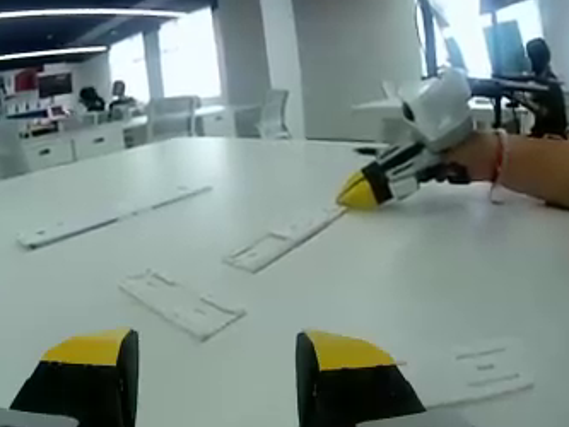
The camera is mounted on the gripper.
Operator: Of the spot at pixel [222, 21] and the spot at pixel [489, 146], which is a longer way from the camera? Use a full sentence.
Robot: From the camera's viewpoint, the farther of the spot at pixel [222, 21] and the spot at pixel [489, 146] is the spot at pixel [222, 21].
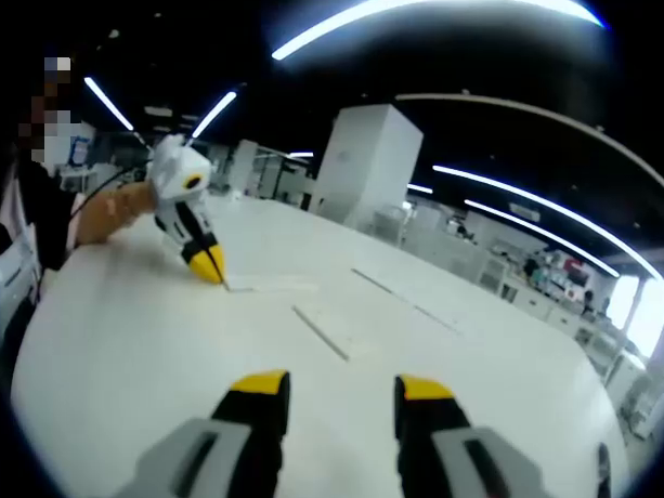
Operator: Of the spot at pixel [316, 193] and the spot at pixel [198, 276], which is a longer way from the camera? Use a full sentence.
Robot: From the camera's viewpoint, the farther of the spot at pixel [316, 193] and the spot at pixel [198, 276] is the spot at pixel [316, 193].
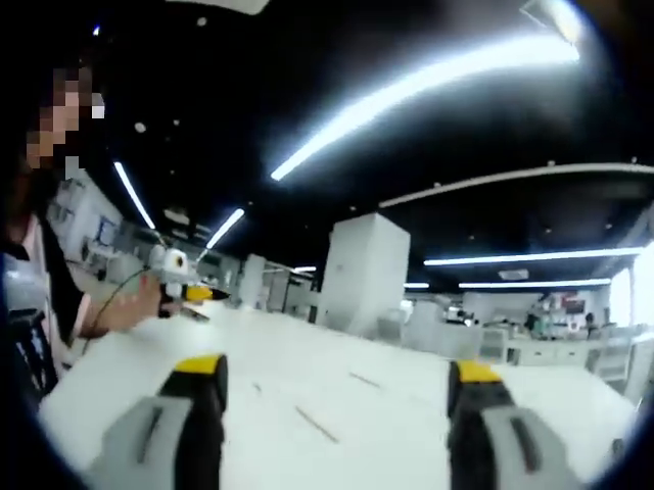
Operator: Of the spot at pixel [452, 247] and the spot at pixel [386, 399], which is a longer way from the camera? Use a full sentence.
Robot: From the camera's viewpoint, the farther of the spot at pixel [452, 247] and the spot at pixel [386, 399] is the spot at pixel [452, 247].
